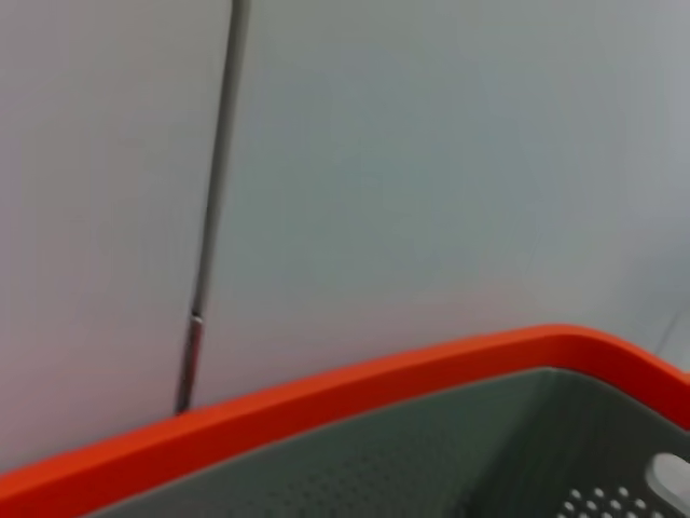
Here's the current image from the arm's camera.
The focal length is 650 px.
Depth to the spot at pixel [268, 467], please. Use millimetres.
Depth: 269 millimetres.
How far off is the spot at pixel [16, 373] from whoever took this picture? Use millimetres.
Depth: 222 millimetres.
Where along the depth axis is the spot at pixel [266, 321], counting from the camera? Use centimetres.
It's roughly 26.8 centimetres from the lens.
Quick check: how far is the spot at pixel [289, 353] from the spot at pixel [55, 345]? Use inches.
It's about 3.8 inches.
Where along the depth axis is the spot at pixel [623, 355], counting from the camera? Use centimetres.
Close to 34.3 centimetres.
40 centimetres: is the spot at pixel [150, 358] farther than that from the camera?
No.
